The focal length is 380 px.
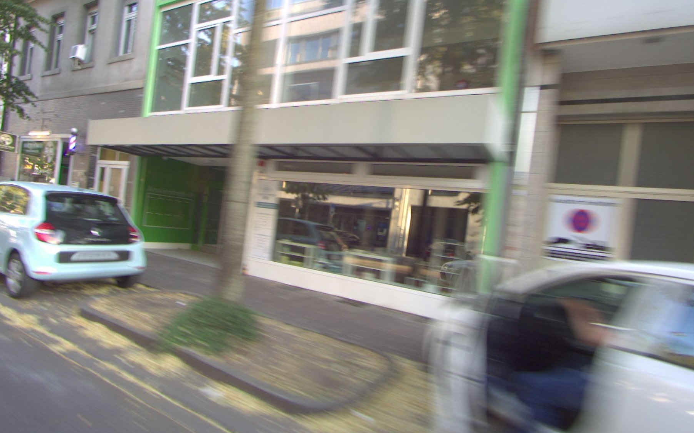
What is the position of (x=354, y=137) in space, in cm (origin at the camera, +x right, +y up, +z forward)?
(11, 114, 580)

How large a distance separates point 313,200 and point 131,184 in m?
5.76

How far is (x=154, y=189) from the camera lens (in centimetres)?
1099

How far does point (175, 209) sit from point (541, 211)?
9.97m

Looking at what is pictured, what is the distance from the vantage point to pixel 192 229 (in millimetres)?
12189

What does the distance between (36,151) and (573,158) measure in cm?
1739

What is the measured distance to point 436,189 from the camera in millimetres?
6568

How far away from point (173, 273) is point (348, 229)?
878cm

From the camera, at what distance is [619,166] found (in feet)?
20.4

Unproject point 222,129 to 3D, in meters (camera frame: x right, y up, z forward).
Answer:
(-2.34, 1.56, 7.18)

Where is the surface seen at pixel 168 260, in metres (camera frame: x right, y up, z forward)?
(-4.48, -1.06, 9.41)

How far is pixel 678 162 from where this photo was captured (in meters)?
5.87

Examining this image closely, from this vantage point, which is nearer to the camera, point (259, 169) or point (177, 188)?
point (259, 169)

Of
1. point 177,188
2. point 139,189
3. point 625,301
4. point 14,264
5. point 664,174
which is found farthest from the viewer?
point 177,188

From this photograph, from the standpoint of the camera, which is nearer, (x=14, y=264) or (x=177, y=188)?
(x=14, y=264)

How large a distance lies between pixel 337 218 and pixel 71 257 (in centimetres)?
1053

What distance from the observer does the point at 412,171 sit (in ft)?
27.1

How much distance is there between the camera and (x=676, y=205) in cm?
581

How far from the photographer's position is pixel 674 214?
5812 millimetres

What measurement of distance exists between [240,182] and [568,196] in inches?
215

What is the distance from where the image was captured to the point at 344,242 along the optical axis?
15.8m

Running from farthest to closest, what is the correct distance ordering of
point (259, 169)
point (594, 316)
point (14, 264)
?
point (259, 169)
point (14, 264)
point (594, 316)

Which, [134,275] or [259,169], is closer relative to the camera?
[134,275]
